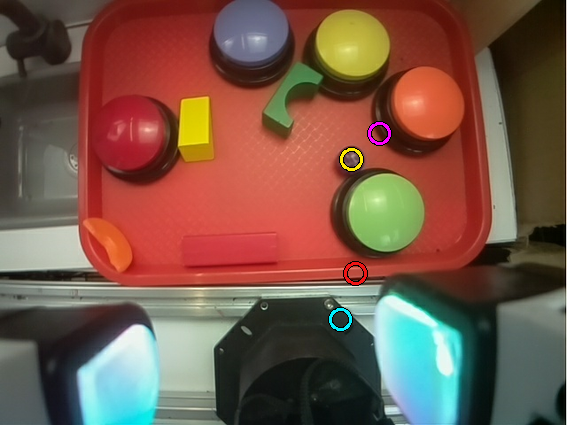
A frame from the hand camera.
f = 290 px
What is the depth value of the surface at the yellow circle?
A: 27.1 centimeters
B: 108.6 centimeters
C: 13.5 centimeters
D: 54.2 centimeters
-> A
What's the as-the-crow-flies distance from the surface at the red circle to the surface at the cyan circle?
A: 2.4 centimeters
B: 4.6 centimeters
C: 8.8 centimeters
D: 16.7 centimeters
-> B
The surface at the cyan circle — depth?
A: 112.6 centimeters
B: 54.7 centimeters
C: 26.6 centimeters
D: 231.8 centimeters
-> C
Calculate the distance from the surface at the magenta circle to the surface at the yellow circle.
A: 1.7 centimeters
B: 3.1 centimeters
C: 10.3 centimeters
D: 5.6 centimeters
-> D
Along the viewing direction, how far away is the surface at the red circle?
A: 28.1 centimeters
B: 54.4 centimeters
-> A
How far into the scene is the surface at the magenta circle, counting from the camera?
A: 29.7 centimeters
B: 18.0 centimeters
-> A
